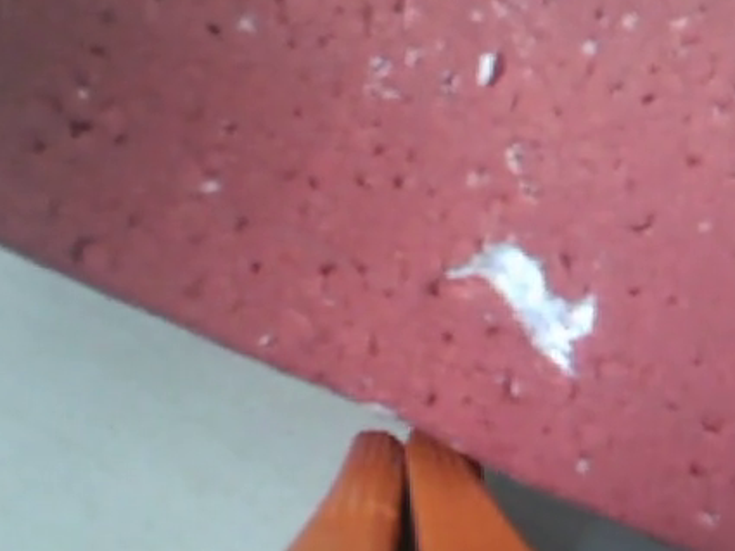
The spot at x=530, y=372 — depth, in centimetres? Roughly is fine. 10 cm
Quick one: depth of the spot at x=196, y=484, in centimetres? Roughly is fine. 14 cm
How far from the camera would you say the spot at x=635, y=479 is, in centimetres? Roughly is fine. 10 cm
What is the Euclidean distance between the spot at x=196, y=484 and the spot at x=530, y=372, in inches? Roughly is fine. 3 in
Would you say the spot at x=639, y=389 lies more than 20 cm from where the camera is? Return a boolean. false
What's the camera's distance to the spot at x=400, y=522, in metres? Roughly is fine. 0.09 m
